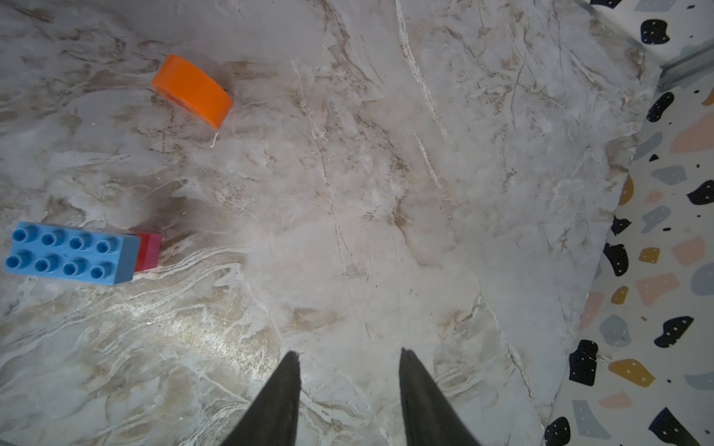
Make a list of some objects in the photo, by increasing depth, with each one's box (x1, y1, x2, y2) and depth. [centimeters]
- orange plastic block: [151, 54, 233, 129], 22.4 cm
- red toy brick: [135, 233, 162, 272], 22.9 cm

